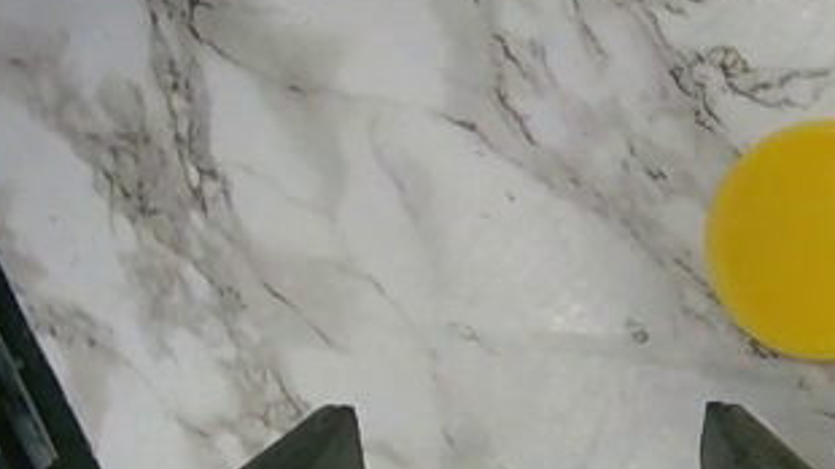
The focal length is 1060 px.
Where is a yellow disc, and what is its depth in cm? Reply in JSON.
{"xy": [830, 214], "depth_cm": 21.9}
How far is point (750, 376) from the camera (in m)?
0.228
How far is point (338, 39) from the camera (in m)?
0.275
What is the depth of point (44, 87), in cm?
31.4
